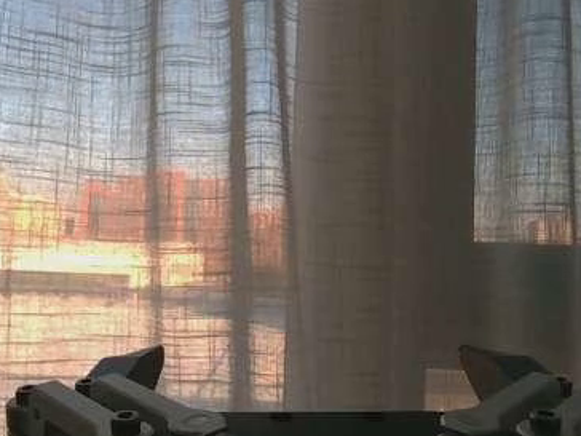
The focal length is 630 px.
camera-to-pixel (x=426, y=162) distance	911 mm
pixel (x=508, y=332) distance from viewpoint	892 mm
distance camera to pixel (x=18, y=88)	927 mm
